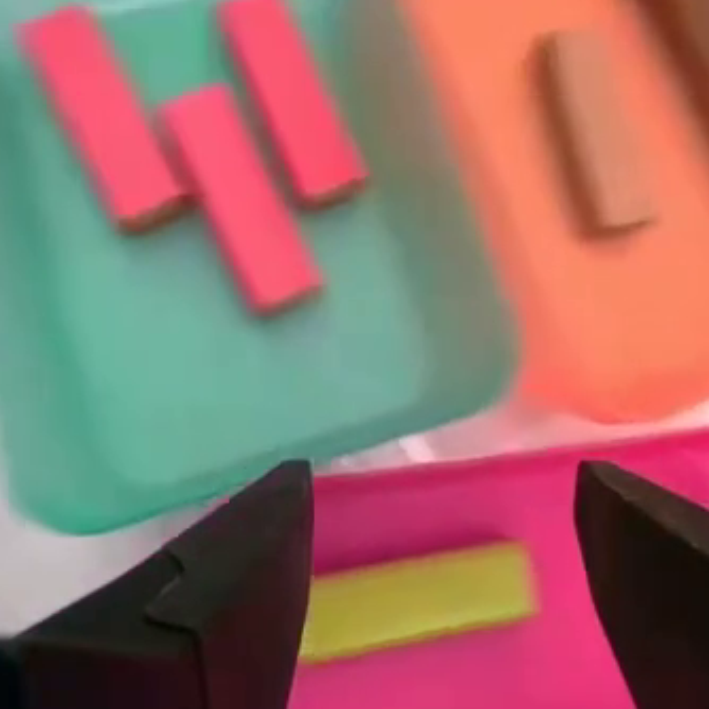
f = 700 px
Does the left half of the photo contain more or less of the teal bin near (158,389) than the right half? more
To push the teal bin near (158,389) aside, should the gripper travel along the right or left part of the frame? left
